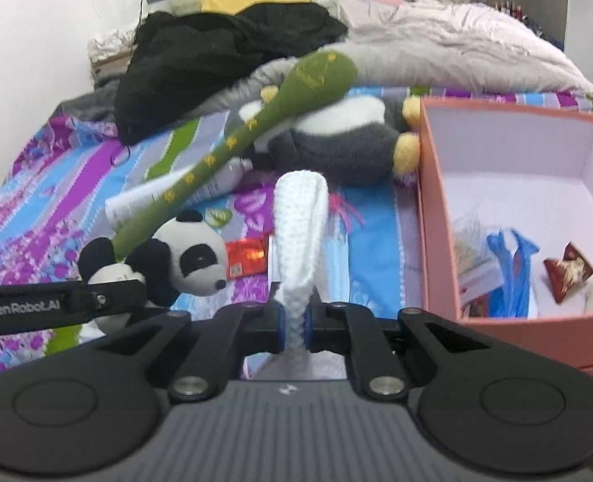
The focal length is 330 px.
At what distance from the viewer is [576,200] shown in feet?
1.214

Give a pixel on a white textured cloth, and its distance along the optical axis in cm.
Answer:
[300,226], 14.4 cm

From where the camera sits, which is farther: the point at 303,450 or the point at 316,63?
the point at 316,63

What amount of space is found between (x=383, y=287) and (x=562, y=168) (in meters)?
0.371

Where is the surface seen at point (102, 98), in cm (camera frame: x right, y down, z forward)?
(-59.5, -42.1, 82.8)

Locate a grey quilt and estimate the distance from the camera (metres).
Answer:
(442,48), 0.603 metres

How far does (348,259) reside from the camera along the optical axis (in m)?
0.372

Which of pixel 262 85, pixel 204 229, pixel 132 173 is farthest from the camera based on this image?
pixel 262 85

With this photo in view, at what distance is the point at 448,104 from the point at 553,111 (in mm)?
171

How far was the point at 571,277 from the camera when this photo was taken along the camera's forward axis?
267 mm

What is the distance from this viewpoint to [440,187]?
0.265 m

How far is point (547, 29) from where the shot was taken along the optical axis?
1204mm

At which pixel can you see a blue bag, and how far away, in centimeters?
(514, 260), 27.4 centimeters

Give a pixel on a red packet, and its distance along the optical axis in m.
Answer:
(246, 255), 0.392 m

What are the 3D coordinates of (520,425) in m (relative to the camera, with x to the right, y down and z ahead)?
(0.038, 0.033, 0.041)

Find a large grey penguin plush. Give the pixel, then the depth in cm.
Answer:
(348, 143), 39.4 cm

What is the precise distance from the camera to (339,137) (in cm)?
40.2

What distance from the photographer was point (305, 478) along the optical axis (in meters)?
0.038

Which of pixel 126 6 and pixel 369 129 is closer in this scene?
pixel 369 129

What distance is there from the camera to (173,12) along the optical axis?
5.129ft

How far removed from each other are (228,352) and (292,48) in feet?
2.396

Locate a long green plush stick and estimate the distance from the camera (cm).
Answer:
(240, 143), 43.1 cm

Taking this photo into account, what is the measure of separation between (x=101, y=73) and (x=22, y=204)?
4.613ft
